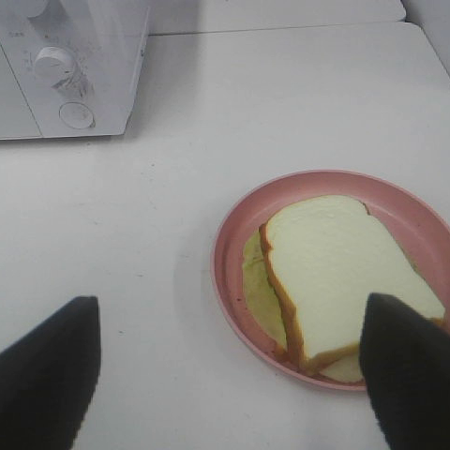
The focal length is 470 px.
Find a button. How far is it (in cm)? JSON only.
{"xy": [77, 116], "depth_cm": 50.6}
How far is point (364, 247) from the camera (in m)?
0.371
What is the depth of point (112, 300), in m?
0.406
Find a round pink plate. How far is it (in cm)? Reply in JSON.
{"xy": [419, 230], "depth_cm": 42.1}
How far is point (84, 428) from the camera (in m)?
0.340
